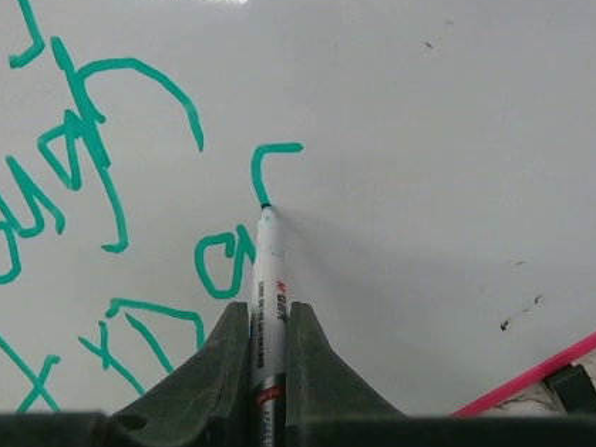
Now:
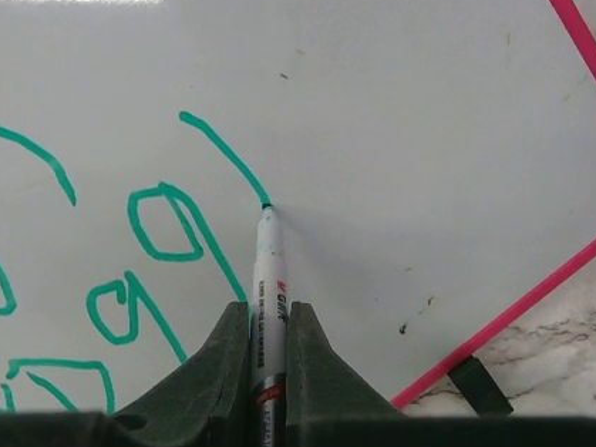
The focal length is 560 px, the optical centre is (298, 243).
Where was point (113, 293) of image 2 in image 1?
[221, 246]
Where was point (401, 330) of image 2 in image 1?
[503, 327]
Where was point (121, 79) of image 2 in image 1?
[268, 29]
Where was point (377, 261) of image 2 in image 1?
[490, 249]
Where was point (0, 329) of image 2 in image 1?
[108, 266]
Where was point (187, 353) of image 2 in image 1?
hidden
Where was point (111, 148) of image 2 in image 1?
[246, 98]
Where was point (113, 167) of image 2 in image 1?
[245, 117]
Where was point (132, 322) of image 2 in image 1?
[236, 278]
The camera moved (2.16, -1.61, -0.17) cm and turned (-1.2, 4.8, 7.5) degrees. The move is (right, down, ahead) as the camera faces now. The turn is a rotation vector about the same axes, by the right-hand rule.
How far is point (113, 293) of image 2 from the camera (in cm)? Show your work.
Match in image 1: (221, 246)
Lens distortion: small
With the camera's turn undone = (221, 246) rotated by (1.2, -4.8, -7.5) degrees = (173, 248)
Shift in x = 173 - 113 = 60 px
Pixels from centre = 173 - 298 = -125 px
Depth = (focal length * move right - pixels from centre * move ahead) / shift = (560 * 2.16 - (-125) * (-0.17)) / 60 = (1209.6 - 21.25) / 60 = 1188.35 / 60 = 19.8 cm
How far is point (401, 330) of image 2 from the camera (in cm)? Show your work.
Match in image 1: (503, 327)
Lens distortion: small
With the camera's turn undone = (503, 327) rotated by (1.2, -4.8, -7.5) degrees = (459, 289)
Shift in x = 459 - 401 = 58 px
Pixels from centre = 459 - 298 = 161 px
Depth = (focal length * move right - pixels from centre * move ahead) / shift = (560 * 2.16 - 161 * (-0.17)) / 58 = (1209.6 - (-27.37)) / 58 = 1236.97 / 58 = 21.3 cm
